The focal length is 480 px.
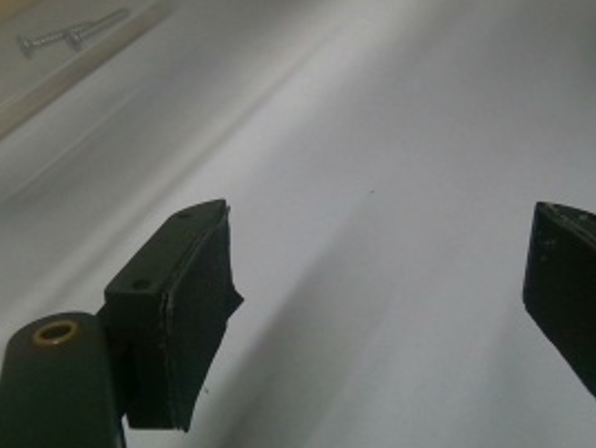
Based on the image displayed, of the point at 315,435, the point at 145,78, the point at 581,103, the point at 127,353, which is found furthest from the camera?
the point at 581,103

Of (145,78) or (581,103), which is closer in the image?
(145,78)

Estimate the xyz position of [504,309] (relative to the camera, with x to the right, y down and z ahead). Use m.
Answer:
(0.069, 0.029, 0.156)

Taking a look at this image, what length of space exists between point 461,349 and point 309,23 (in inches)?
5.99

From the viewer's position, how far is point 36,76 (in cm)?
18.2

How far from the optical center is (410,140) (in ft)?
0.614

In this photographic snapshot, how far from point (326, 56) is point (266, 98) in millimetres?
37

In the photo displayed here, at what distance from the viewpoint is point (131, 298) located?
0.071 meters

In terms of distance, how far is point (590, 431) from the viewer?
13.9 centimetres

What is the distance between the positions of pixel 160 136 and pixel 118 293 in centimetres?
11.4

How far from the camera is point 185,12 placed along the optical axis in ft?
0.683

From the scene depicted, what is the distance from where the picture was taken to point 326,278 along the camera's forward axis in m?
0.154

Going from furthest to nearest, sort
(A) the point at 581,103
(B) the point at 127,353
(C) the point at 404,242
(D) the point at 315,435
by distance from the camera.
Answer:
1. (A) the point at 581,103
2. (C) the point at 404,242
3. (D) the point at 315,435
4. (B) the point at 127,353

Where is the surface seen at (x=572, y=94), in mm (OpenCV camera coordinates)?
(127, -60, 213)

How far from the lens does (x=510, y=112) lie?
20.2 centimetres

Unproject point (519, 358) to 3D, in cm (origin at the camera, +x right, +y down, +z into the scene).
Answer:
(7.1, 4.3, 14.8)

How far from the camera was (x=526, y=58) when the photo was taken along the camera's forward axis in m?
0.221

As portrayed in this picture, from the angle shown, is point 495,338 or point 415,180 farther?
point 415,180

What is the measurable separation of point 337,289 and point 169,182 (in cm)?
6.7

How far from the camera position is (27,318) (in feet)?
0.452

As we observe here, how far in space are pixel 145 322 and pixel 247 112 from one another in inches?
5.02

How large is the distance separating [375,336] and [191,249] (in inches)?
3.26
